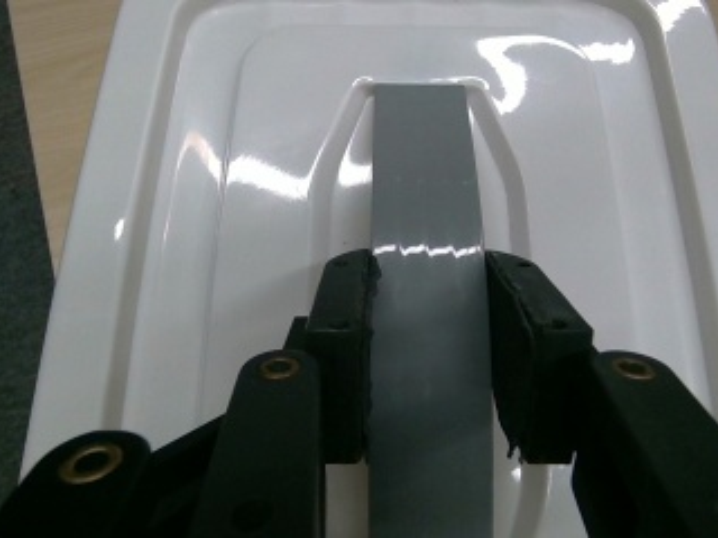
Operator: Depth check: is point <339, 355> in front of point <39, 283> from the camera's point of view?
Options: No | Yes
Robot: Yes
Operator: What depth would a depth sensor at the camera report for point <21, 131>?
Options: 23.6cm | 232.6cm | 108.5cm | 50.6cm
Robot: 108.5cm
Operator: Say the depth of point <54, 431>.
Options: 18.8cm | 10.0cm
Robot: 10.0cm
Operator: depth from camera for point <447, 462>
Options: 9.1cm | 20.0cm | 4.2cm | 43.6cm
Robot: 9.1cm
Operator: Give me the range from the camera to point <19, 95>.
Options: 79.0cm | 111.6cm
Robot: 111.6cm
